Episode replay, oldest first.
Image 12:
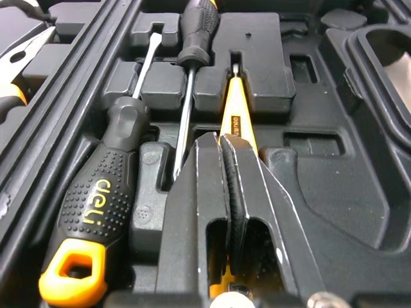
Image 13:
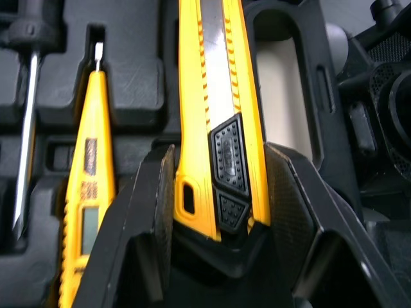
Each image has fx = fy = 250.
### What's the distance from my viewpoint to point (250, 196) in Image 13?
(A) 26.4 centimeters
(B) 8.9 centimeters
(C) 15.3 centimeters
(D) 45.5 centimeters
B

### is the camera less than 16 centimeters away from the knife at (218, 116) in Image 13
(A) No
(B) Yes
B

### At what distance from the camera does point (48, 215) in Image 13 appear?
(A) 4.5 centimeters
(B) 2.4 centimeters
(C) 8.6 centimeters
C

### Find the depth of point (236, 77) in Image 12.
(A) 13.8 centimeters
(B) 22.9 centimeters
A

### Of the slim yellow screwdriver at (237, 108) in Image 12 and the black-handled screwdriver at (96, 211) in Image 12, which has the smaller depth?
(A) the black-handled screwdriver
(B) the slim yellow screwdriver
A

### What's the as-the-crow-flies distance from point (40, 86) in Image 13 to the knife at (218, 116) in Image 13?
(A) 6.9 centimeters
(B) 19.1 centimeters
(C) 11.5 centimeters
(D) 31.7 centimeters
A

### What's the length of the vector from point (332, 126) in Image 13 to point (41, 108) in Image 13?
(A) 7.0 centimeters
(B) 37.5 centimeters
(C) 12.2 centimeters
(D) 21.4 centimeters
C

